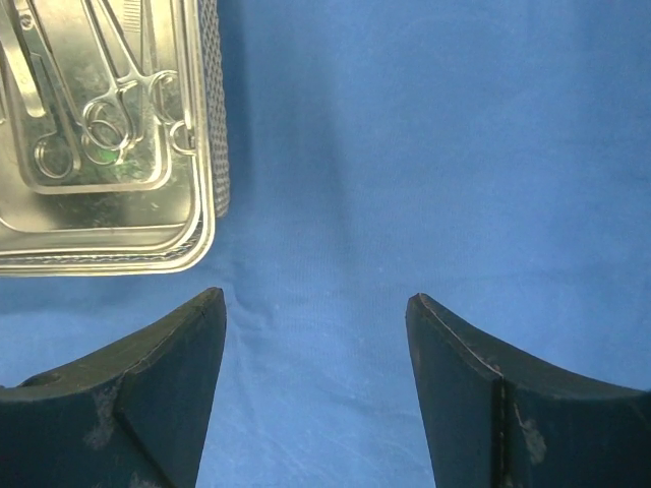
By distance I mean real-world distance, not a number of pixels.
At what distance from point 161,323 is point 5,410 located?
0.07 metres

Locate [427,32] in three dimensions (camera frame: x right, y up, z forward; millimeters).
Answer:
(59, 123, 256)

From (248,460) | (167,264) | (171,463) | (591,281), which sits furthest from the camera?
(248,460)

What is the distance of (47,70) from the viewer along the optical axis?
262mm

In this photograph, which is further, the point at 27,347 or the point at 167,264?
the point at 27,347

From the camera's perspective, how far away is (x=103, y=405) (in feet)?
0.22

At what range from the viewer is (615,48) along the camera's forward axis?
0.26m

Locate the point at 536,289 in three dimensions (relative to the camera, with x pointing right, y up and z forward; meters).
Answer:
(0.137, -0.029, 0.285)

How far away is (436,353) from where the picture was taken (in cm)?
11.0

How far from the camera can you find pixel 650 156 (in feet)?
0.88

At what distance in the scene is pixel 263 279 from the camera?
28.6cm

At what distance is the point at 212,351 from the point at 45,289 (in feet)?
0.72

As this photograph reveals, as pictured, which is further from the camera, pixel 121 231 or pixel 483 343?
pixel 121 231

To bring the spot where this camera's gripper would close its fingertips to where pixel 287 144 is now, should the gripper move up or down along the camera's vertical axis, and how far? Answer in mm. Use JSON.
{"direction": "up", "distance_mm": 80}

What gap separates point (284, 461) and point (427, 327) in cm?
24.2

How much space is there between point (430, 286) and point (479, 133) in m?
0.10

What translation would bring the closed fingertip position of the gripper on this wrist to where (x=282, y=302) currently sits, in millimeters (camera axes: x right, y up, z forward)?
(-25, -19, 140)

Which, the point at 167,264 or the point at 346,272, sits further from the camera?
the point at 346,272

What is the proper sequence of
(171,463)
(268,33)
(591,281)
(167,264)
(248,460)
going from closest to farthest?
(171,463) < (167,264) < (268,33) < (591,281) < (248,460)

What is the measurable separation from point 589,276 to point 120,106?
312mm

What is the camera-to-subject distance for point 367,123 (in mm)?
266

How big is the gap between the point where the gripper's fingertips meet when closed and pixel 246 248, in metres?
0.14

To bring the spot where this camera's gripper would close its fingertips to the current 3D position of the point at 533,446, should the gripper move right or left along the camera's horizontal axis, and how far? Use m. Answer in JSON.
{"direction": "right", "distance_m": 0.033}

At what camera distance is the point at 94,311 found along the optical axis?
11.52 inches

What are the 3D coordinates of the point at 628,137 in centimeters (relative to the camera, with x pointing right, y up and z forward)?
(18.3, 6.4, 26.5)

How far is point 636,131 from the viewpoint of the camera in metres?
0.27

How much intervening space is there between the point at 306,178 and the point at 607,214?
0.19m
